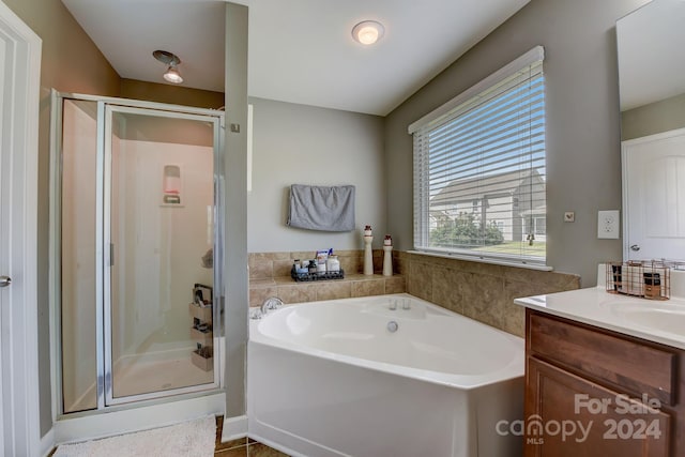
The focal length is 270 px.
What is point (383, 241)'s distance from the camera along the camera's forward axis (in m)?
2.92

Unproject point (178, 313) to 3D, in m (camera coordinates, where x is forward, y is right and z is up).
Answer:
(2.19, -1.32, -0.68)

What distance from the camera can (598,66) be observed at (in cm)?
121

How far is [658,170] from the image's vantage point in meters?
1.04

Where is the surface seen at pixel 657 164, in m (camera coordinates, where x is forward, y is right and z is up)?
(1.05, 1.21, 0.25)

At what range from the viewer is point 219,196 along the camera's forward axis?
1.84 meters

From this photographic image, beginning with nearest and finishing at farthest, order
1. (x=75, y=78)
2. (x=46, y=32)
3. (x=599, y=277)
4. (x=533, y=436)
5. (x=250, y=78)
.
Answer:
(x=533, y=436), (x=599, y=277), (x=46, y=32), (x=75, y=78), (x=250, y=78)

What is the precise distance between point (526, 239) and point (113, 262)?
2598mm

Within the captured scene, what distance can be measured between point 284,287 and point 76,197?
144 centimetres

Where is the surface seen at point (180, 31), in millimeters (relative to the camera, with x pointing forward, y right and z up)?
(1831, -1086, 1319)

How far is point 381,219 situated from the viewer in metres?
2.95

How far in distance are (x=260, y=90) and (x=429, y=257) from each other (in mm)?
2070

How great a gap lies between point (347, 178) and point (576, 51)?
190 cm

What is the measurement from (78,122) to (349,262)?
7.39 ft

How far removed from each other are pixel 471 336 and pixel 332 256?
1.33m

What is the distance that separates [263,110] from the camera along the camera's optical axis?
101 inches

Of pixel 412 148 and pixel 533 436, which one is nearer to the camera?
pixel 533 436

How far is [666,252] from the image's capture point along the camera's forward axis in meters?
1.03

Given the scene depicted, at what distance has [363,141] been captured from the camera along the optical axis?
2896 millimetres

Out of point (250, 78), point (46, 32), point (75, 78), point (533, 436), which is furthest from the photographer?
point (250, 78)

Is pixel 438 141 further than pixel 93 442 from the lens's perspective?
Yes

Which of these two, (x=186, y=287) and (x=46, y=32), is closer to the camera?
(x=46, y=32)

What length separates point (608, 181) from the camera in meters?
1.19
